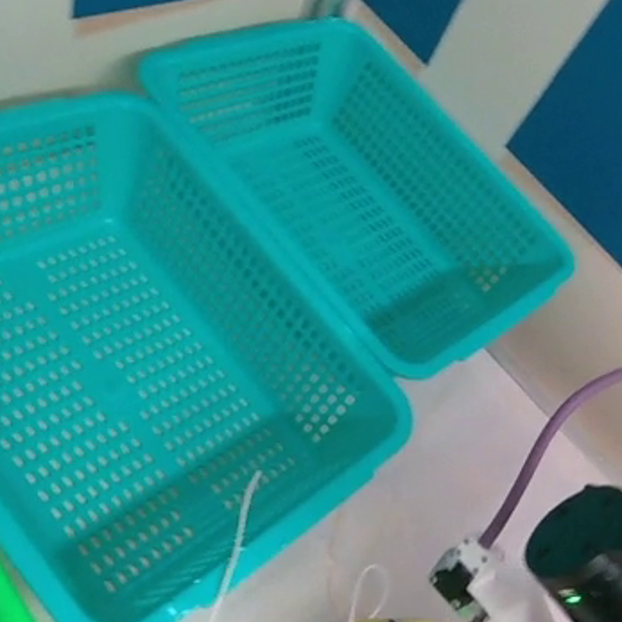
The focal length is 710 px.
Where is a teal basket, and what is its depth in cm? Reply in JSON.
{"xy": [409, 226], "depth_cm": 73.7}
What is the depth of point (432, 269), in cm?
72.5
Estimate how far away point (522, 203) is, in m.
0.664
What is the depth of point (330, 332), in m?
0.506
